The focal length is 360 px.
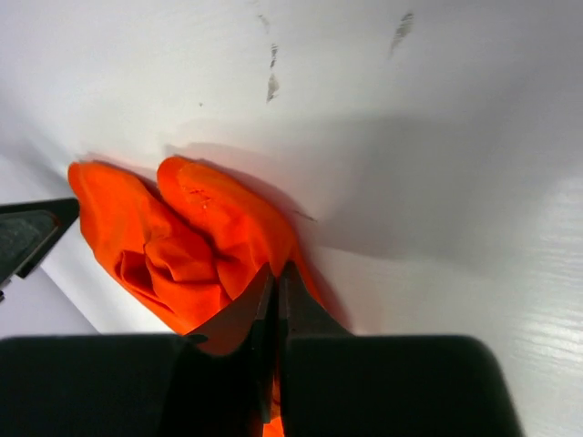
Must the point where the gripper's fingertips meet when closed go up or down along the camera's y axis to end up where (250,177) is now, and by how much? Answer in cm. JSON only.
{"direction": "up", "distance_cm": 3.7}

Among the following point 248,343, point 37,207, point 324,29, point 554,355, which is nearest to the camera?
point 248,343

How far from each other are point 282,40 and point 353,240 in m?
0.074

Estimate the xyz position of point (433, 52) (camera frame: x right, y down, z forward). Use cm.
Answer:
(3.3, -4.0, 8.4)

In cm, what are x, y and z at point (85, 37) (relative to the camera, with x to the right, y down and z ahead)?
(-9.3, -8.2, 15.9)

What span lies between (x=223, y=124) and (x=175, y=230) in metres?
0.063

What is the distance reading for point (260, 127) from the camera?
0.430ft

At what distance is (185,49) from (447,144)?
96 mm

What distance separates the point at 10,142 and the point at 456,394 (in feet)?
1.307

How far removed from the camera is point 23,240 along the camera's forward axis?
22.6 centimetres

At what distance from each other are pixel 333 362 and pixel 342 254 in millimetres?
117

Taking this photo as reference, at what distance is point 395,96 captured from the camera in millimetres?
96

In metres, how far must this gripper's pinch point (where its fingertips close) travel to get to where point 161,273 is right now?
0.068

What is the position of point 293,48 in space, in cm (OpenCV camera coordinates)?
(0.0, -5.0, 10.4)

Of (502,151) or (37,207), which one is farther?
(37,207)

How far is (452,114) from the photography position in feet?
0.295

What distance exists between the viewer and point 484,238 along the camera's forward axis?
0.348 ft

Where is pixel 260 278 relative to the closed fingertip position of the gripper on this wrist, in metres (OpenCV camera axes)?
(-0.006, 0.000, -0.029)

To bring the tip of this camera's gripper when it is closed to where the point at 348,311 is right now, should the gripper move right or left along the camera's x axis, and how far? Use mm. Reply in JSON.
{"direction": "right", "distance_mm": 31}

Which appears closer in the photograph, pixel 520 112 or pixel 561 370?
pixel 520 112

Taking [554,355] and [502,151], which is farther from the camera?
[554,355]

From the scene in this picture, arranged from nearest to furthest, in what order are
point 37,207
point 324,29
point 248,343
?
point 248,343, point 324,29, point 37,207

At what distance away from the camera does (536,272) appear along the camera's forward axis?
0.103 m

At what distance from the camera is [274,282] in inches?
4.64

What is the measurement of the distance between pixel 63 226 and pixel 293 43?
0.254m

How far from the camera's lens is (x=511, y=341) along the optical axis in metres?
0.124

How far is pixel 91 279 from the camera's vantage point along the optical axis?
18.08 inches
